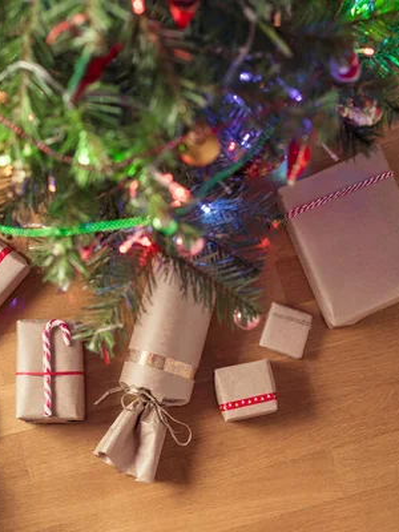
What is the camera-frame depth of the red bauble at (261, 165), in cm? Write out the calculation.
Edge pixels: (244, 167), (285, 160)
Real span parallel to the image plane ≈ 6.5 cm
Span in the image = √((285 − 244)² + (167 − 160)²) = 42 px
Focal length ≈ 670 px
Distance = focal length × real span ÷ span in the image = 670 × 6.5 ÷ 42 = 103.7 cm
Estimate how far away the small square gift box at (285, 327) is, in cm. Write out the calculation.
Edge pixels: (293, 308), (279, 353)
Real span parallel to the image plane ≈ 9.1 cm
Span in the image = √((293 − 279)² + (353 − 308)²) = 47 px
Distance = focal length × real span ÷ span in the image = 670 × 9.1 ÷ 47 = 129.7 cm
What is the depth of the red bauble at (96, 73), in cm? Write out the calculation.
Edge pixels: (121, 43), (73, 100)
Real span parallel to the image plane ≈ 6.6 cm
Span in the image = √((121 − 73)² + (100 − 43)²) = 75 px
Distance = focal length × real span ÷ span in the image = 670 × 6.6 ÷ 75 = 59.0 cm
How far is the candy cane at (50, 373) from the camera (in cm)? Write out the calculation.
Edge pixels: (50, 319), (50, 416)
Real span parallel to the image plane ≈ 18.0 cm
Span in the image = 416 − 319 = 97 px
Distance = focal length × real span ÷ span in the image = 670 × 18.0 ÷ 97 = 124.3 cm
